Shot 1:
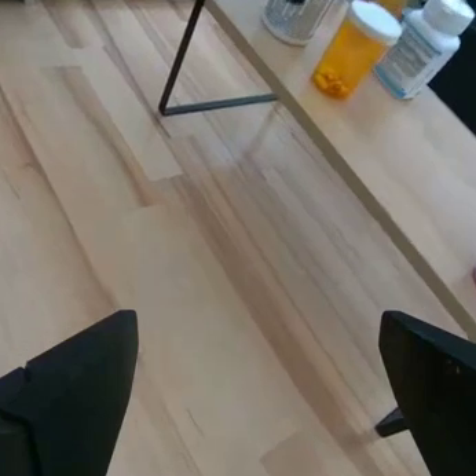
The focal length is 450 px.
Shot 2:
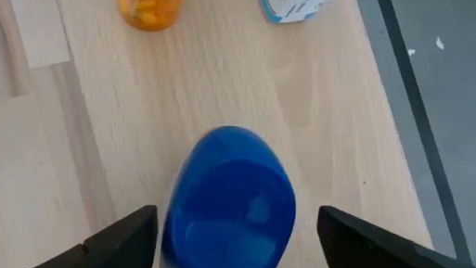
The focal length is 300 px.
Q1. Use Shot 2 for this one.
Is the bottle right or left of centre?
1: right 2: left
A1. 2: left

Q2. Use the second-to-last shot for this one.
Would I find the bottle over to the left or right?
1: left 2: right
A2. 2: right

